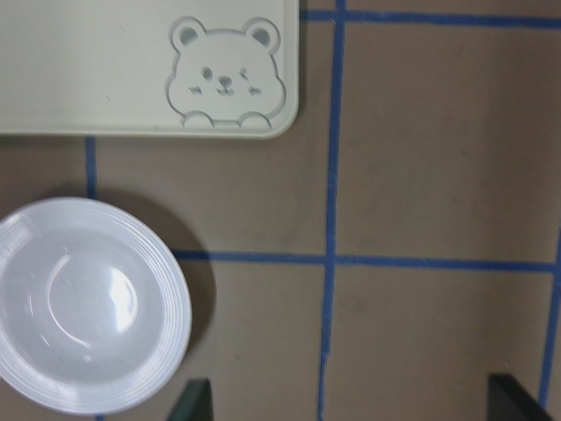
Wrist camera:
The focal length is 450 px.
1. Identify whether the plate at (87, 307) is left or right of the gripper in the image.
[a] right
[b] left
[b] left
